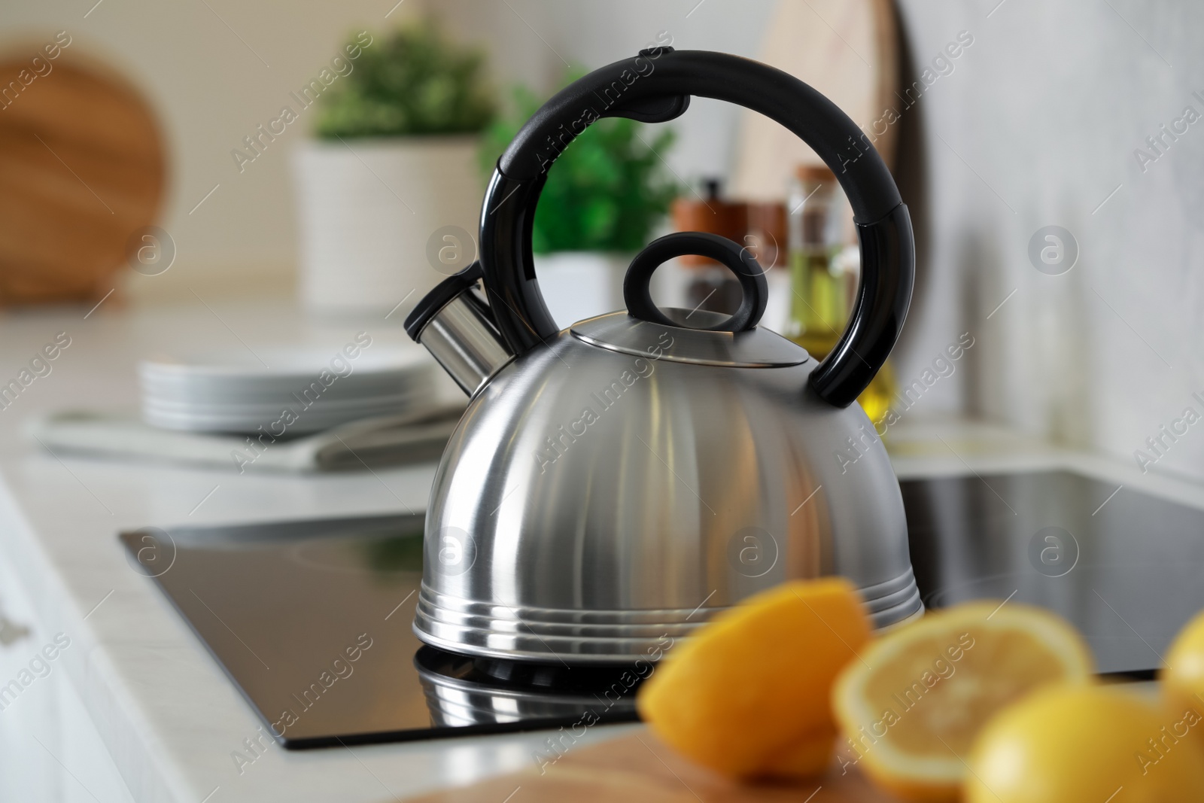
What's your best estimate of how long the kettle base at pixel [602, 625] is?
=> 179 mm
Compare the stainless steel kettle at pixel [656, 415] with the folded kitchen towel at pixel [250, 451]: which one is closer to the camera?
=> the stainless steel kettle
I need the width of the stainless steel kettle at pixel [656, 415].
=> 228 mm
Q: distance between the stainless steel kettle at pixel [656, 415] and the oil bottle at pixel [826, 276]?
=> 460 mm
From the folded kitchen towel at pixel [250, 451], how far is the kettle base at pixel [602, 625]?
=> 464 mm
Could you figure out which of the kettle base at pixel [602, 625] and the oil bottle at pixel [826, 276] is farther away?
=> the oil bottle
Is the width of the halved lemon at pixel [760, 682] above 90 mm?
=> no
